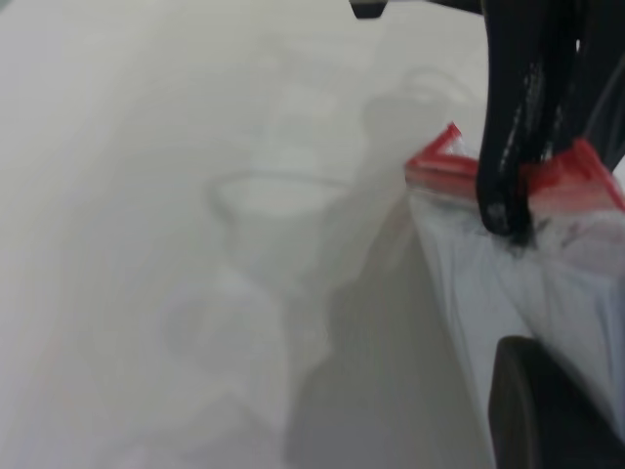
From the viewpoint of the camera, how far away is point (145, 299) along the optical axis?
278 mm

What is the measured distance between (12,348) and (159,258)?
76mm

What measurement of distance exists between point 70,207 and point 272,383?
0.453ft

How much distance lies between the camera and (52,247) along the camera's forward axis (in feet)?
0.939

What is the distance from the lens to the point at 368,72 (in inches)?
17.17

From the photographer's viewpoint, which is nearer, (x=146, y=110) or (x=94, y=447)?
(x=94, y=447)

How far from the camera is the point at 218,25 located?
441 mm

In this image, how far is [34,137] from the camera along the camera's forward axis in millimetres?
331

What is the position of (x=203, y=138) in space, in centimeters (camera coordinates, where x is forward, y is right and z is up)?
(35.9, -6.9, 6.2)

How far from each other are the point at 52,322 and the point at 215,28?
0.862 feet

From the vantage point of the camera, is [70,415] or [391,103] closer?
[70,415]

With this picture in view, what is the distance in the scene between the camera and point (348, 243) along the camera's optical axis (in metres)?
0.326

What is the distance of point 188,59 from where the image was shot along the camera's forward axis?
0.408 m

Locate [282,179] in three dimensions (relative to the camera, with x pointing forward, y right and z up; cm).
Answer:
(34.9, -2.1, 3.7)

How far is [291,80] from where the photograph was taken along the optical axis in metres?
0.413

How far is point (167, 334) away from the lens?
26.9 centimetres

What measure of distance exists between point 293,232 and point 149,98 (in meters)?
0.132

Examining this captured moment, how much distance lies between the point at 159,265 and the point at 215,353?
0.055 metres

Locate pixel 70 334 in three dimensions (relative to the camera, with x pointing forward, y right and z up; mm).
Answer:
(259, -107, -40)

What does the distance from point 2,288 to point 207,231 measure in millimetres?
97
